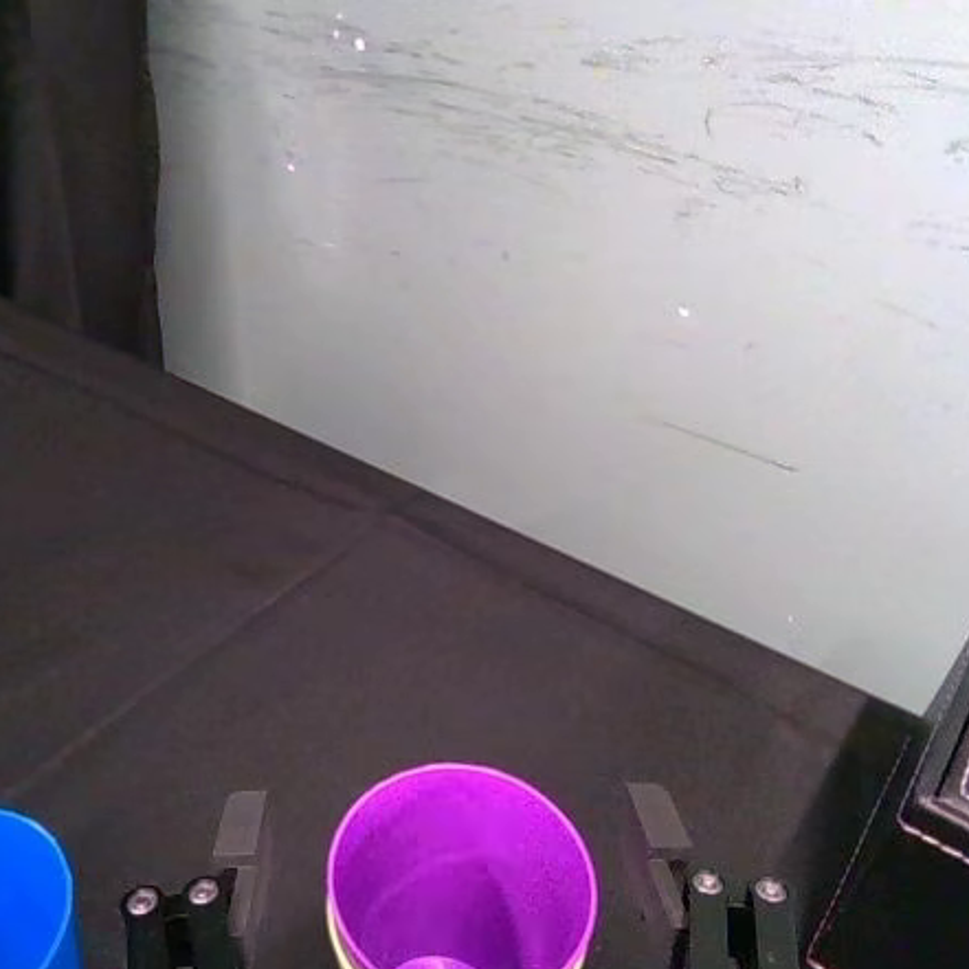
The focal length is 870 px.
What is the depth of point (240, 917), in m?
0.15
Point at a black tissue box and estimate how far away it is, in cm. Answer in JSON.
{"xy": [950, 932], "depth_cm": 23.4}
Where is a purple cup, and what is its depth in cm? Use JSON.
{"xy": [462, 877], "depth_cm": 24.7}
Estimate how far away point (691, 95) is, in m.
0.56
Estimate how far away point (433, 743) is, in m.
0.35
